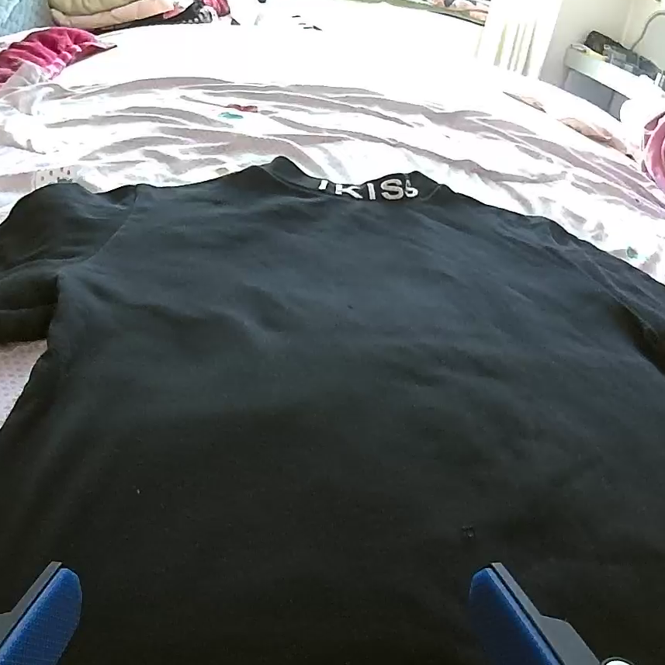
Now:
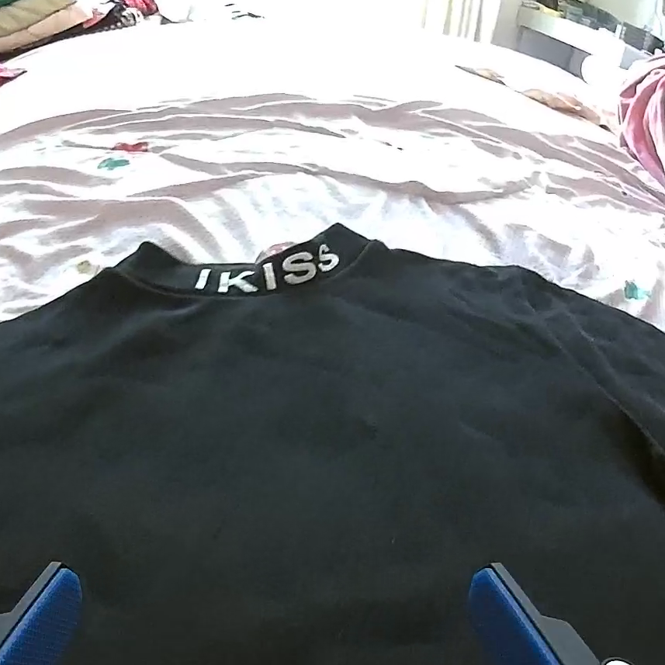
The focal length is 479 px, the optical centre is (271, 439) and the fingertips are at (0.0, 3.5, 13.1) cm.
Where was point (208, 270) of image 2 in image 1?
[326, 181]
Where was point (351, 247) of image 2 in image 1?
[427, 186]
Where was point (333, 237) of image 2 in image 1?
[413, 179]
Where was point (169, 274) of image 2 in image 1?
[299, 178]
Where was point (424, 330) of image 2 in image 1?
[480, 240]
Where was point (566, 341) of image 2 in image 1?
[580, 262]
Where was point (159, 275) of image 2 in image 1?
[292, 177]
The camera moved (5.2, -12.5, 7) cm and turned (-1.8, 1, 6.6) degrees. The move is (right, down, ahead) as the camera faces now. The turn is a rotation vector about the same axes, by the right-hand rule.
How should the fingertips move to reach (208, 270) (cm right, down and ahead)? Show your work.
Same point in image 1: (326, 181)
Lens distortion: too large to triangulate
Estimated depth ≈ 27.7 cm
Right of the camera ≈ -3.9 cm
Down from the camera ≈ -10.3 cm
Offset = (right, down, depth) - fingertips = (-3.9, -10.3, 27.7) - (0.0, 3.5, 13.1) = (-3.9, -13.8, 14.6) cm
Between the fingers? no
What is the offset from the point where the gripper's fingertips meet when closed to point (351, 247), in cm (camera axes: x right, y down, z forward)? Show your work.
Same point in image 1: (427, 186)
Lens distortion: too large to triangulate
Estimated depth ≈ 29.0 cm
Right of the camera ≈ 5.2 cm
Down from the camera ≈ -12.4 cm
Offset = (right, down, depth) - fingertips = (5.2, -12.4, 29.0) - (0.0, 3.5, 13.1) = (5.2, -15.9, 15.9) cm
Between the fingers? no
